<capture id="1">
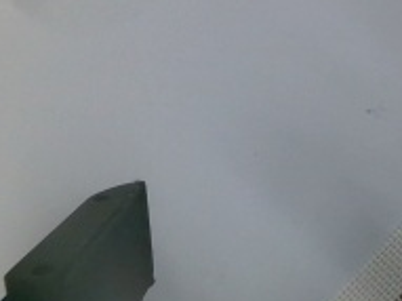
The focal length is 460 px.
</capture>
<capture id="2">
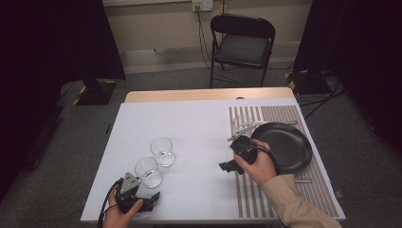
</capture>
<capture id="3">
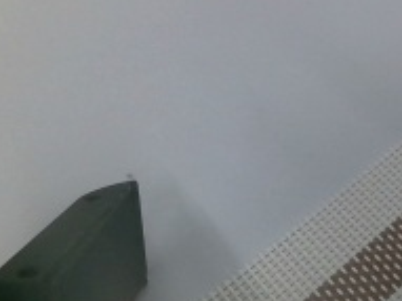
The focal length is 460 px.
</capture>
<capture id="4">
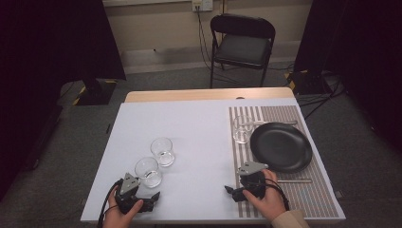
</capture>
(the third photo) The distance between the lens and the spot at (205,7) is 0.150 m.
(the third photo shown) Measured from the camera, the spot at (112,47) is 0.146 m away.
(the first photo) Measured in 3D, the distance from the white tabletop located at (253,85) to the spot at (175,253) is 0.069 m.
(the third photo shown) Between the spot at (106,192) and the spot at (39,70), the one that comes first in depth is the spot at (106,192).
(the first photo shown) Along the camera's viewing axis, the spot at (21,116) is 0.205 m out.
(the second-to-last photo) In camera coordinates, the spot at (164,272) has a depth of 0.106 m.
